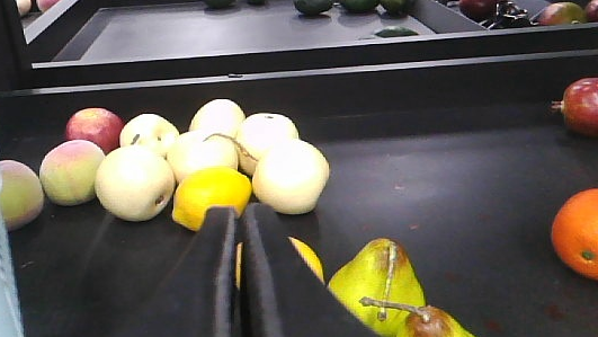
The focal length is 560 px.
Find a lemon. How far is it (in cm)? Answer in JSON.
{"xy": [213, 186], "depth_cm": 58.1}
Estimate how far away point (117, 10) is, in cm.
156.5
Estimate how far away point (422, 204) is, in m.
0.613
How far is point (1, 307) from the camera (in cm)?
36.9
